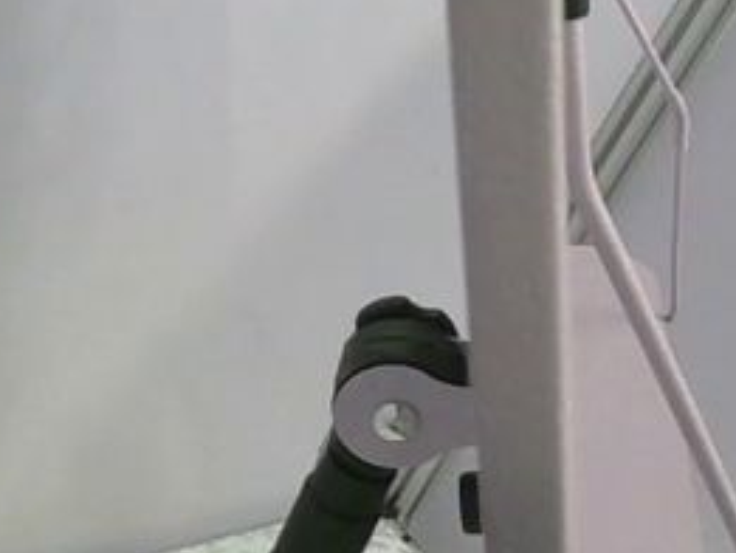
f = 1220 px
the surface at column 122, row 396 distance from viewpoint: 79.8 cm.
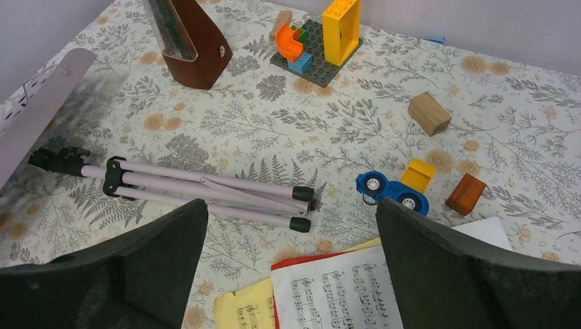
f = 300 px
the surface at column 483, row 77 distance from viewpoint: 48.9 cm.
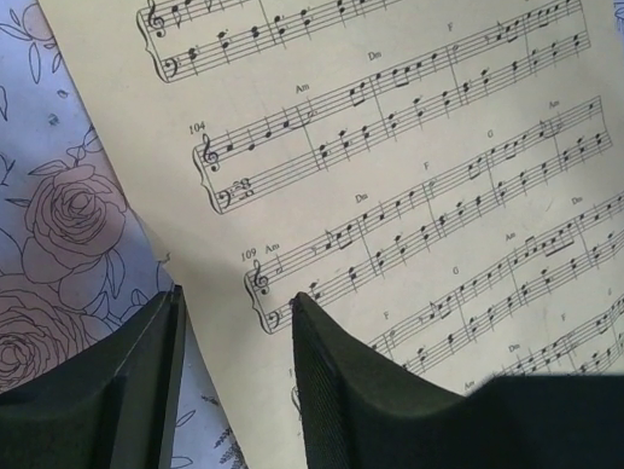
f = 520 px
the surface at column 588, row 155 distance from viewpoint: 23.2 cm.
